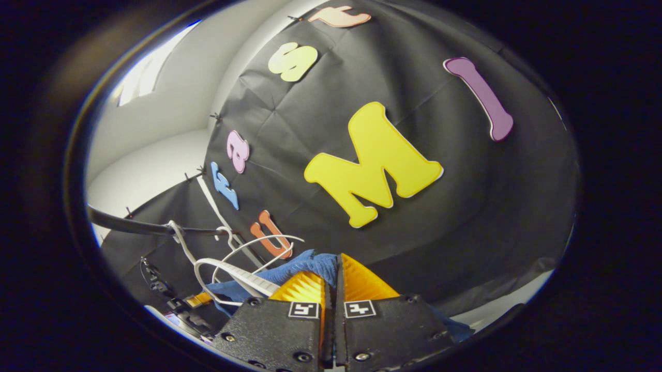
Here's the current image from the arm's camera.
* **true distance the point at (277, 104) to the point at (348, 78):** 302 mm
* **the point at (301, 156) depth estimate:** 546 mm
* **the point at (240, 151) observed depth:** 715 mm
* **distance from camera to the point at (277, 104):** 543 mm
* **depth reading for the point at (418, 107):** 327 mm
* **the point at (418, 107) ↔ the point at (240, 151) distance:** 779 mm
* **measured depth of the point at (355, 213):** 511 mm
